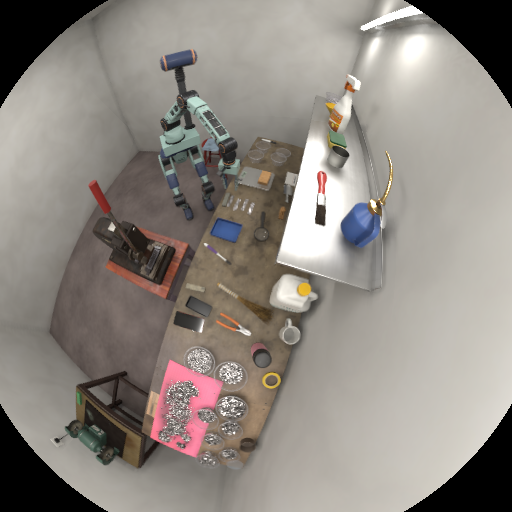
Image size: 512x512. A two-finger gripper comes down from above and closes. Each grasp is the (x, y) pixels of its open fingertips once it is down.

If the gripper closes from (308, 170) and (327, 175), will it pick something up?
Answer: No

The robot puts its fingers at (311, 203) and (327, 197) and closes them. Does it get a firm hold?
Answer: Yes

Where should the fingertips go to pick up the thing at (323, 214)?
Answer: [[312, 194], [328, 199]]

